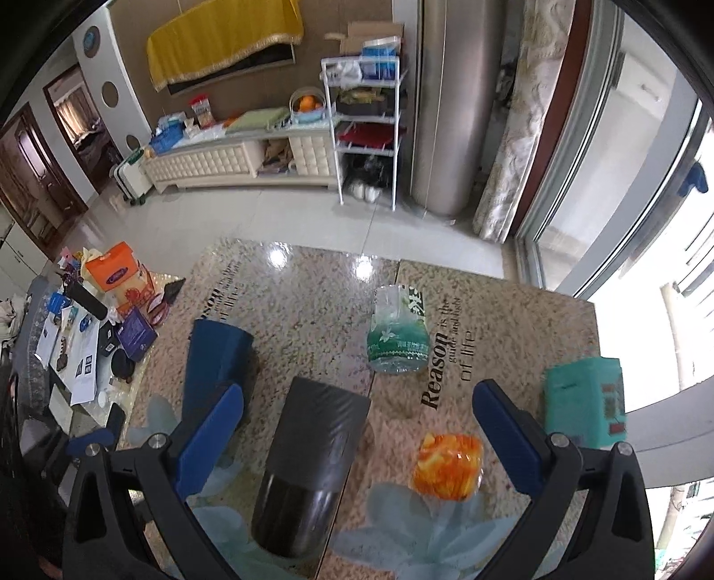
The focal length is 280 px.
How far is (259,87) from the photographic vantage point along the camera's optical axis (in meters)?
1.214

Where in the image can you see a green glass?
(396,333)

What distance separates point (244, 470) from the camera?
0.747 ft

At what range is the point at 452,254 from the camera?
128.6 cm

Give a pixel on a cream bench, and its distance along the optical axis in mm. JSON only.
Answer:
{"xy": [222, 161], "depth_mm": 1458}

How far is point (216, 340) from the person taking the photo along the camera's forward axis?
0.244 m

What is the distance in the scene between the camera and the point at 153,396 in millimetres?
267

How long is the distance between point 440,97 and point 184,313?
3.820 ft

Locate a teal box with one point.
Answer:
(585, 408)

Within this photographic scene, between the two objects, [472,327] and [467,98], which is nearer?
[472,327]

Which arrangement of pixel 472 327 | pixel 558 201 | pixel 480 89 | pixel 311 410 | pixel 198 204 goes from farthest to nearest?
pixel 198 204 > pixel 558 201 > pixel 480 89 > pixel 472 327 > pixel 311 410

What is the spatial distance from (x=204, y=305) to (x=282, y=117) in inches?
57.61

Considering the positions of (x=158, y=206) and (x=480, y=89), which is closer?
(x=480, y=89)

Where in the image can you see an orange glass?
(448, 464)

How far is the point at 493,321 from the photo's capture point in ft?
0.966

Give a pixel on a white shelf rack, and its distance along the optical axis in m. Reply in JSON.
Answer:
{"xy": [366, 130], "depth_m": 1.229}

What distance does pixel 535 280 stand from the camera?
1.102 m

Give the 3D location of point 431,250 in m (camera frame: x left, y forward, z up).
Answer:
(-0.351, 1.299, 0.258)

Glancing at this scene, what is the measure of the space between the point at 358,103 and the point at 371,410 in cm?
118.2

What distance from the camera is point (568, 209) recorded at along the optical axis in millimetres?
1018

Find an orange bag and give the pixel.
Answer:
(116, 277)

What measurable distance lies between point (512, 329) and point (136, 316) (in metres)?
0.926

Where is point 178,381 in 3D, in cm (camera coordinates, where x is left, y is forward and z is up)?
(22.6, 27.9, -9.8)
